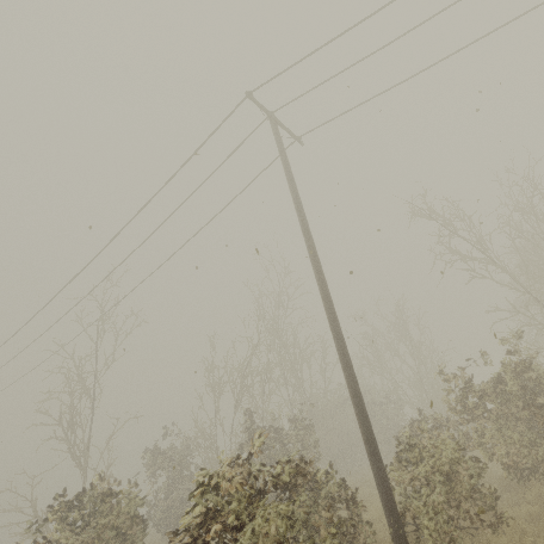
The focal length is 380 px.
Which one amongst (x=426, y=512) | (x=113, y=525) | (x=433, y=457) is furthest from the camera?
(x=113, y=525)

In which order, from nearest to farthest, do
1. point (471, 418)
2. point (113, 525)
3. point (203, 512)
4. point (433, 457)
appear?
point (203, 512), point (433, 457), point (113, 525), point (471, 418)

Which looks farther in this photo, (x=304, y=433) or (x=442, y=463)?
(x=304, y=433)

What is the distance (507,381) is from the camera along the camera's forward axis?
9489 mm

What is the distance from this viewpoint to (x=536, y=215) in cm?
1490

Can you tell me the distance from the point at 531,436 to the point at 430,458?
3201mm

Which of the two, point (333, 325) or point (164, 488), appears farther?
point (164, 488)

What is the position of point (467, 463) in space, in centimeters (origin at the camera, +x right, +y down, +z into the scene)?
(428, 417, 813)

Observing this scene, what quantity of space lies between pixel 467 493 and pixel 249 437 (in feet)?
31.8

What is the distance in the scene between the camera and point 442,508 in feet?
22.8

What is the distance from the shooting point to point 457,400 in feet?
34.0

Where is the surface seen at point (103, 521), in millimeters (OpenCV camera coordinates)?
(-3741, 5613, 9085)

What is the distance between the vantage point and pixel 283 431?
52.1 ft

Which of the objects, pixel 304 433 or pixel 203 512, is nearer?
pixel 203 512

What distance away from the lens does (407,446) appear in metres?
8.88

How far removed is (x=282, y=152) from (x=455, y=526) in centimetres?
1010

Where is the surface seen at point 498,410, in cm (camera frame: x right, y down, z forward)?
(598, 365, 970)

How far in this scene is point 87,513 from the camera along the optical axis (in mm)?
10465

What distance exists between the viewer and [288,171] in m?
11.1

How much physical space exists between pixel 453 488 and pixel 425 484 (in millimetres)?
697

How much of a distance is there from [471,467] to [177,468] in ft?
50.0

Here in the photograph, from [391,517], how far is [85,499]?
313 inches

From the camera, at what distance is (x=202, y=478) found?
20.9ft
